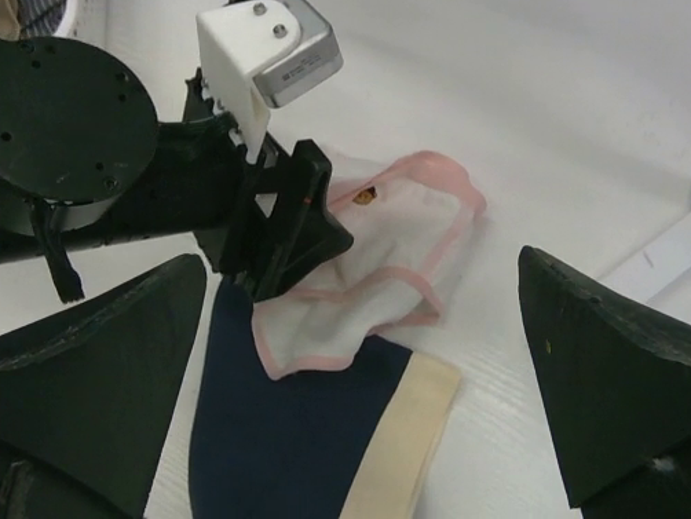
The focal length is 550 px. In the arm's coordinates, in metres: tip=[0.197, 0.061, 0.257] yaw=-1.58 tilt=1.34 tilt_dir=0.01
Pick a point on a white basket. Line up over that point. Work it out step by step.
White basket: pixel (83, 22)
Spot straight below the gripper: (402, 384)
Offset right in the image ≈ -0.258 m
Offset up in the image ≈ 0.283 m
Image right, in the arm's axes = (cos(yaw), sin(yaw)) = (cos(-1.58), sin(-1.58)) = (-0.009, -1.000)
Image up, in the arm's axes = (-sin(yaw), cos(yaw)) = (1.000, -0.009)
Move = offset right × image right + offset up × image up = -0.258 × (-0.009, -1.000) + 0.283 × (1.000, -0.009) = (0.285, 0.255) m
Target = tip + move = (0.197, 0.061) + (0.285, 0.255) = (0.482, 0.316) m
Length of the move = √(0.285² + 0.255²) = 0.382 m
Lined up already (within 0.02 m)? 0.382 ≥ 0.02, so no
